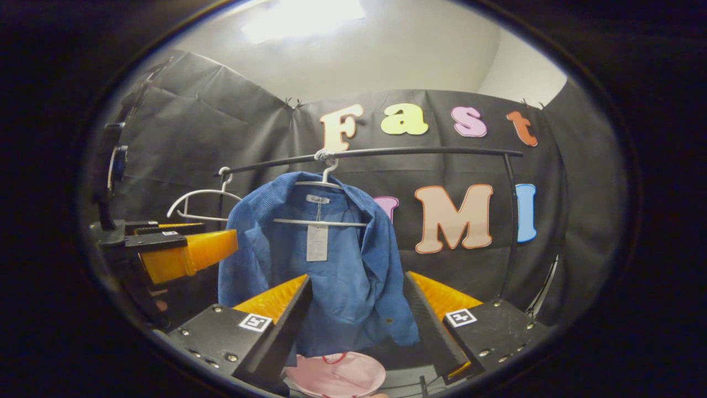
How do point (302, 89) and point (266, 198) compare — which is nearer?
point (266, 198)

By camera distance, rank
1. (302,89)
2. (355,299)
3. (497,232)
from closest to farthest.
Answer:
(355,299), (497,232), (302,89)

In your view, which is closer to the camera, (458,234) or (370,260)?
(370,260)

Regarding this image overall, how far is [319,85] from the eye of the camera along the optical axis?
107.6 cm

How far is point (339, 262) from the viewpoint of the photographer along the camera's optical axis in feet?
1.278

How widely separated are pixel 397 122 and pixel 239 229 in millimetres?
870

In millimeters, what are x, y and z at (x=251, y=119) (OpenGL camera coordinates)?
(-551, 507, -722)

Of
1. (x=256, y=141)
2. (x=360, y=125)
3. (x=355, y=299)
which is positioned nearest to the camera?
(x=355, y=299)

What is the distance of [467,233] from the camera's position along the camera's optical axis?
25.15 inches

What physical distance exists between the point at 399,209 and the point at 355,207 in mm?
356

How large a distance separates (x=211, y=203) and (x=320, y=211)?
0.527 meters

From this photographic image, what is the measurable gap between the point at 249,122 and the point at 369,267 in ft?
3.077

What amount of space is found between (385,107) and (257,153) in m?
0.752

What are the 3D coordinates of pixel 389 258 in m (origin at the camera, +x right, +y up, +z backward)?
(0.084, -0.153, -0.407)

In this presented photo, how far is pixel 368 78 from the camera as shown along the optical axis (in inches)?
38.76

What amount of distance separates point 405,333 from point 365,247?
15.20 inches

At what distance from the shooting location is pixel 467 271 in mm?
604

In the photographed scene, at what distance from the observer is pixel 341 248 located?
1.304ft

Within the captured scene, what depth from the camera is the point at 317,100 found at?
1051 millimetres

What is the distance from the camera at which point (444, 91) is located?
0.784 m

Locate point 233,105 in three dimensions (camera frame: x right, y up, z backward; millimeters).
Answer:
(-608, 553, -591)

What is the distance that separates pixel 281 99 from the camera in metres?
0.977

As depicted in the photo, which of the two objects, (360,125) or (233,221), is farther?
(360,125)
